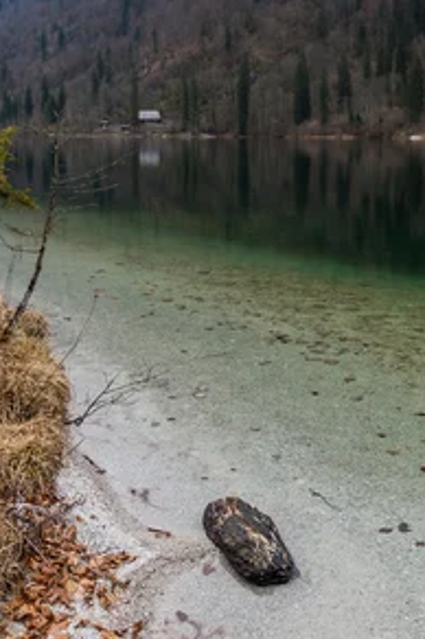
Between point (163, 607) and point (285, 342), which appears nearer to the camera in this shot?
point (163, 607)

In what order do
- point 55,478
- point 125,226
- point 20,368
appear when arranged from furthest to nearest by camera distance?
point 125,226 → point 20,368 → point 55,478

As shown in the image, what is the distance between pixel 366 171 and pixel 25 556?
62.2 meters

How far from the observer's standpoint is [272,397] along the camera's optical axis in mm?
10892

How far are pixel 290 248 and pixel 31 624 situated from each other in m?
21.4

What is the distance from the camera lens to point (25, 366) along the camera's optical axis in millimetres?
9736

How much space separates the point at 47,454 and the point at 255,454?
8.49 feet

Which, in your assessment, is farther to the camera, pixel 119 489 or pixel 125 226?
pixel 125 226

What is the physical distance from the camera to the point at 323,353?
13.0 m

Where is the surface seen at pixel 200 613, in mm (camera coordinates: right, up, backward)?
(-78, -2285, -5943)

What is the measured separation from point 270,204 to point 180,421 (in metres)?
31.1

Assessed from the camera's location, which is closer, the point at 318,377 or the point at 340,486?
the point at 340,486

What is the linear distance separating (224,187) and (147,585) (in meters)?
46.6

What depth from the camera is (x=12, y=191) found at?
10.5 metres

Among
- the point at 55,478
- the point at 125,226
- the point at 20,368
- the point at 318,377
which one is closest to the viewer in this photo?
the point at 55,478

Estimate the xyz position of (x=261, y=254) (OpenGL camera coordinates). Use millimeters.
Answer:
(1774, 2359, -24353)

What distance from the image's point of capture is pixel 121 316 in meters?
15.8

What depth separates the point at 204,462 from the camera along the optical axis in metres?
8.76

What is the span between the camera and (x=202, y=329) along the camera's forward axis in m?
14.6

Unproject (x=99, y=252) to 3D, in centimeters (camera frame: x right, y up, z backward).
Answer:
(-392, 241, -2414)

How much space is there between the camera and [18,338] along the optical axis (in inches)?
441

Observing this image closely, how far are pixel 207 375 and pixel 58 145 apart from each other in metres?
4.52

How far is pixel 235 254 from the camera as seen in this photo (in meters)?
24.2
